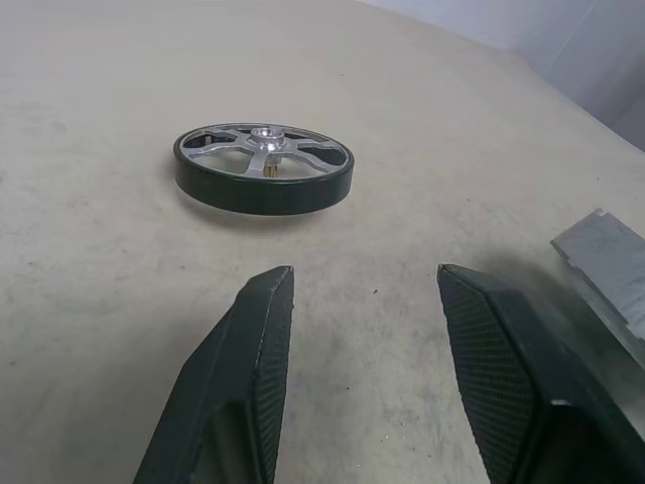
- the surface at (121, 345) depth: 12.5 centimetres
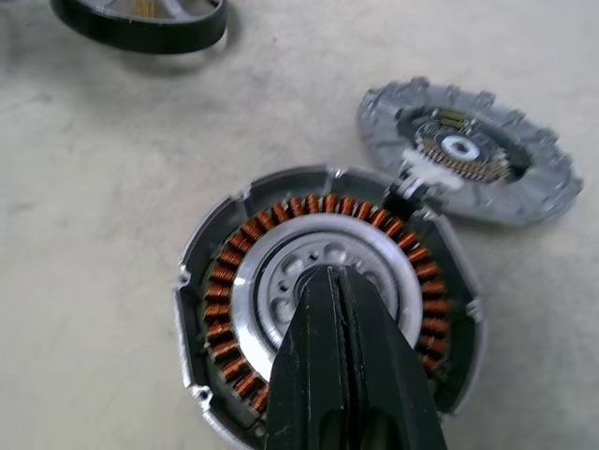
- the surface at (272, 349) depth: 9.9 centimetres
